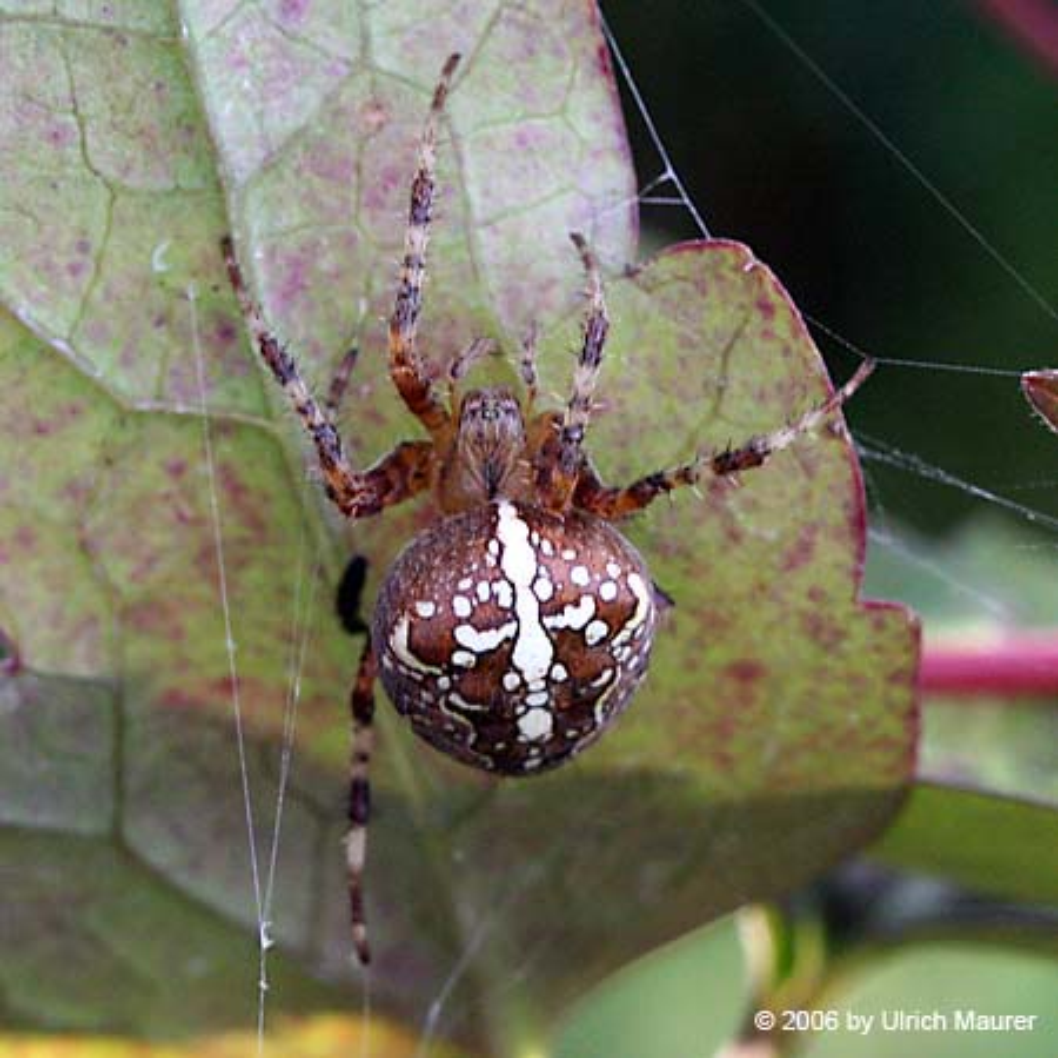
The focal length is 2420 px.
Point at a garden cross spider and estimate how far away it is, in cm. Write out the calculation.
Pixel: (492, 548)
Opposite edges: (365, 958), (457, 62)
Span in the image = sqrt((457 - 365)^2 + (958 - 62)^2) = 901 px
Physical span ≈ 3.9 cm
Depth = focal length * physical span / span in the image = 2420 * 3.9 / 901 = 10.5 cm
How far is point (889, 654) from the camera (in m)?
0.104
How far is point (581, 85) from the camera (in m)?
0.098
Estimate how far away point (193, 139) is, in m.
0.100
